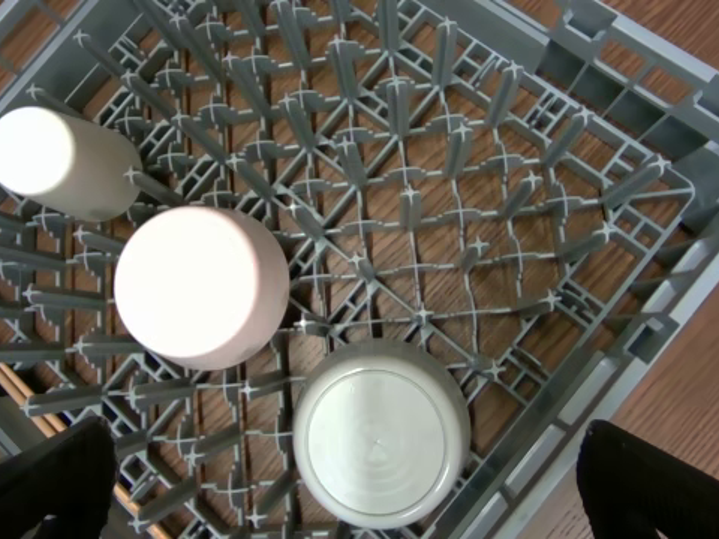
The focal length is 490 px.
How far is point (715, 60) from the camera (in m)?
0.380
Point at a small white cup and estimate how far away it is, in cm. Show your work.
Pixel: (60, 159)
Endpoints: (48, 205), (80, 119)
Size in the image = sqrt((80 - 48)**2 + (205 - 119)**2) = 92 px
Real size ~ 6.2 cm
Depth = focal length * real size / size in the image = 490 * 6.2 / 92 = 33.0 cm
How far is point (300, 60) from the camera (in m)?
0.394
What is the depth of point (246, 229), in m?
0.318
